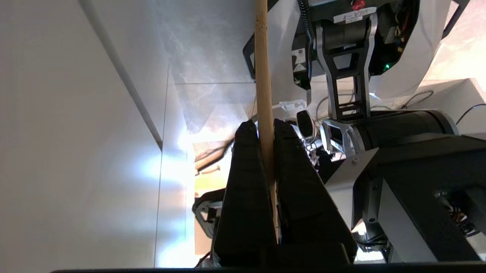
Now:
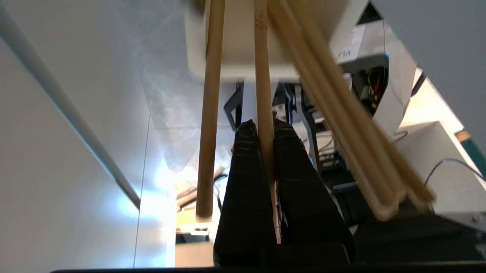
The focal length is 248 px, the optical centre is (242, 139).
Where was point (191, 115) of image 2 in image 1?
[208, 69]
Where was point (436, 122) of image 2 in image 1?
[466, 80]
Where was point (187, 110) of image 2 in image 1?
[205, 63]
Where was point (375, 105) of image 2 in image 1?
[401, 49]
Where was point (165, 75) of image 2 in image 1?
[183, 23]
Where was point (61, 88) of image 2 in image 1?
out of view
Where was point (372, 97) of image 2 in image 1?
[399, 39]
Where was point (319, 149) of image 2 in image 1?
[339, 97]
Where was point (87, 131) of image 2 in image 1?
[113, 53]
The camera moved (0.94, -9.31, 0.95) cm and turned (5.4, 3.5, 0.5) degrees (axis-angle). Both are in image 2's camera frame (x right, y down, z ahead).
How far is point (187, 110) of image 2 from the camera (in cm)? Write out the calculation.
In image 1: (205, 63)
Lens distortion: small
With the camera's turn undone = (205, 63) rotated by (-5.4, -3.5, -0.5) degrees = (190, 88)
Parallax in y = 88 - 110 = -22 px
Pixels from centre = 88 - 139 = -51 px
Depth = (focal length × move down - pixels from centre × move ahead) / parallax = (248 × (-9.31) - (-51) × 0.95) / (-22) = (-2308.88 - (-48.45)) / (-22) = -2260.43 / (-22) = 102.7 cm
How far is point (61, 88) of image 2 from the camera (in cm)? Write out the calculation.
In image 1: out of view, so can't triangulate
Depth ≈ 34.0 cm
